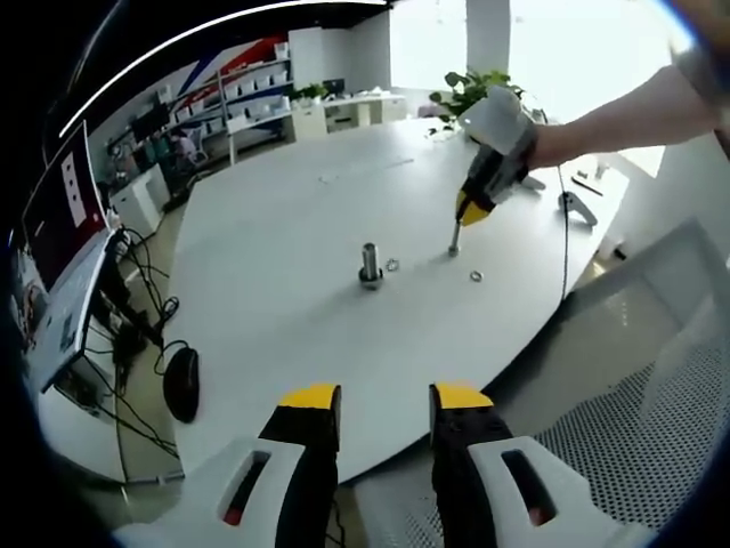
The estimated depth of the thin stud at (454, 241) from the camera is 14.8 in.
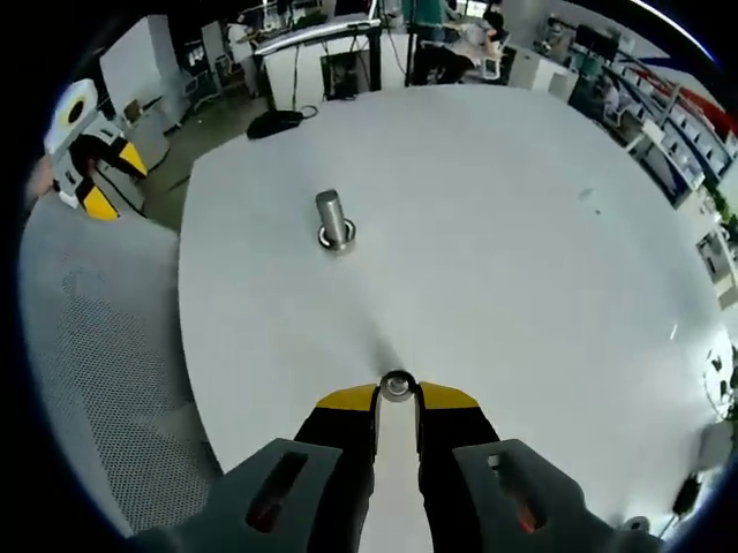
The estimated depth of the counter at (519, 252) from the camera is 9.4 in.
